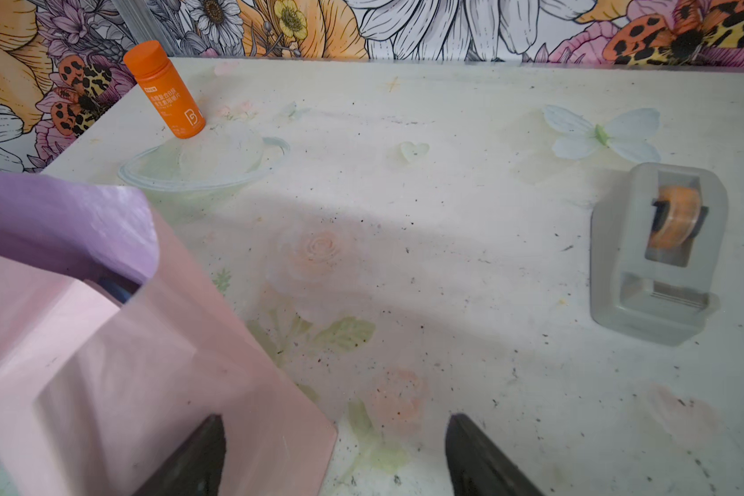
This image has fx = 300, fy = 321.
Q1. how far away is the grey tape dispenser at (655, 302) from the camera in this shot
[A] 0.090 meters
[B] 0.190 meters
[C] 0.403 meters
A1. [B] 0.190 meters

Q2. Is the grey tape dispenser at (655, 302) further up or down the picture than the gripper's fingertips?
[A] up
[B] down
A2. [A] up

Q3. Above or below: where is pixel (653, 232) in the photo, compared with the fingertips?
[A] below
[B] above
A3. [B] above

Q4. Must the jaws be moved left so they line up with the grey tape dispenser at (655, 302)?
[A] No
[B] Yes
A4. [A] No

